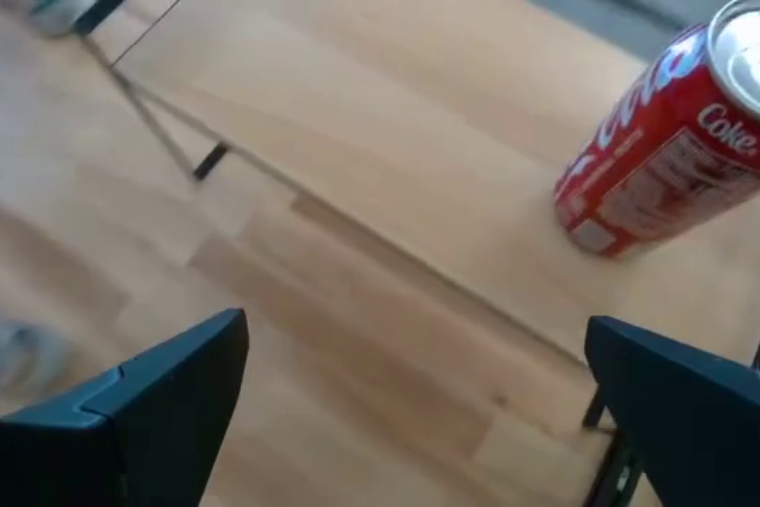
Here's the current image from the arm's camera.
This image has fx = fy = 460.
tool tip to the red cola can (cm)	12.0
